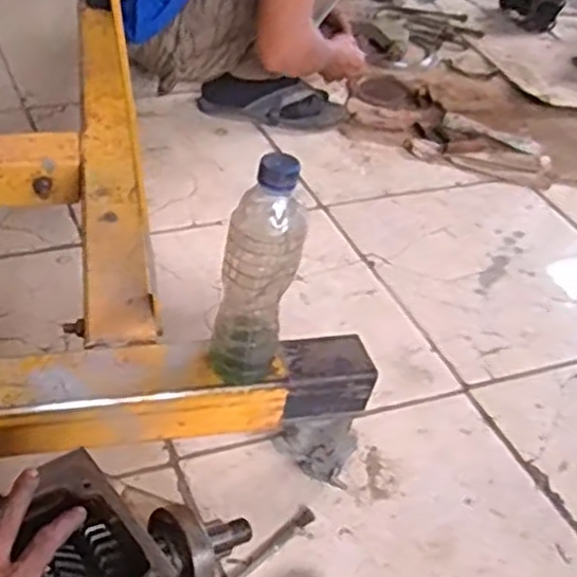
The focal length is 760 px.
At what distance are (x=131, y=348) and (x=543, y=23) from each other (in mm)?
1513

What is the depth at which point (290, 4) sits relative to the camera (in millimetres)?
1170

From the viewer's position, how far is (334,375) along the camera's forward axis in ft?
2.538

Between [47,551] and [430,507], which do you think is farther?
[430,507]

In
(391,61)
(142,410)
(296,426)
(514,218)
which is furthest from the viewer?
(391,61)

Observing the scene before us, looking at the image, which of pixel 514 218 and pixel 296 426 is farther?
pixel 514 218

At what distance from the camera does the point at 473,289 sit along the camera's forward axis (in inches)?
46.46

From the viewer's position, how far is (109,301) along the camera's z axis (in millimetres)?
786

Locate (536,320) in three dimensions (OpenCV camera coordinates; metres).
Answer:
(0.344, 0.049, 1.158)

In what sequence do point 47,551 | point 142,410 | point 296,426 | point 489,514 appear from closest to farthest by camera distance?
point 47,551, point 142,410, point 296,426, point 489,514

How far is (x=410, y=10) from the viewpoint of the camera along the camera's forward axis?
1901mm

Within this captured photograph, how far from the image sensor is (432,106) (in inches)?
61.47

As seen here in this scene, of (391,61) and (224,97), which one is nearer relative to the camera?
(224,97)

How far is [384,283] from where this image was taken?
1149 mm

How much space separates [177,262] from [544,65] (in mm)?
1059

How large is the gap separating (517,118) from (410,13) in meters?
0.480

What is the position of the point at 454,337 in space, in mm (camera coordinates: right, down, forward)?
(220, 69, 1090)

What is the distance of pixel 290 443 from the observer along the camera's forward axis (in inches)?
33.01

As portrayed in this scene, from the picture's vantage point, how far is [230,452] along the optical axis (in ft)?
2.867

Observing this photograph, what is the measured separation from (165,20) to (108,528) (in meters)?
0.926

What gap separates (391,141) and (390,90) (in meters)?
0.189

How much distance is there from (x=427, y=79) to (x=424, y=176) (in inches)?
13.61

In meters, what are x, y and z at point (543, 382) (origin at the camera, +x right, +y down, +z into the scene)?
(0.327, 0.127, 1.065)
